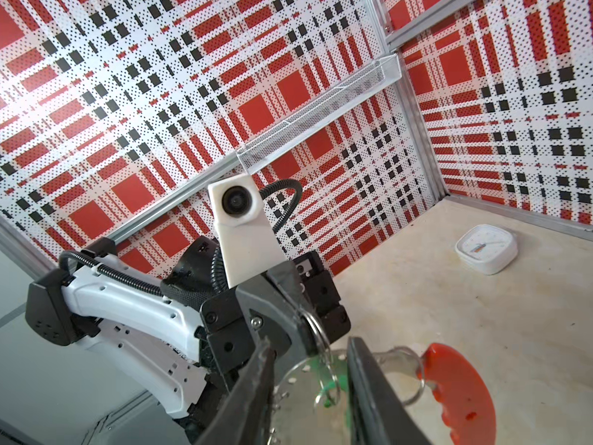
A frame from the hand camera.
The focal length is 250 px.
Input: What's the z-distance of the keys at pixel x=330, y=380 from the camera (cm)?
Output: 10.7 cm
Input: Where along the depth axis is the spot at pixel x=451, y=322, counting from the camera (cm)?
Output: 45.2 cm
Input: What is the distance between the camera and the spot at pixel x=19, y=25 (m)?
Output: 0.524 m
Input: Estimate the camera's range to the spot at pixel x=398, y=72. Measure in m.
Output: 0.594 m
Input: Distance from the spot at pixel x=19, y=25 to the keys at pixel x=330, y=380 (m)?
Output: 0.826 m
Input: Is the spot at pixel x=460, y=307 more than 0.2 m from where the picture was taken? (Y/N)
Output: Y
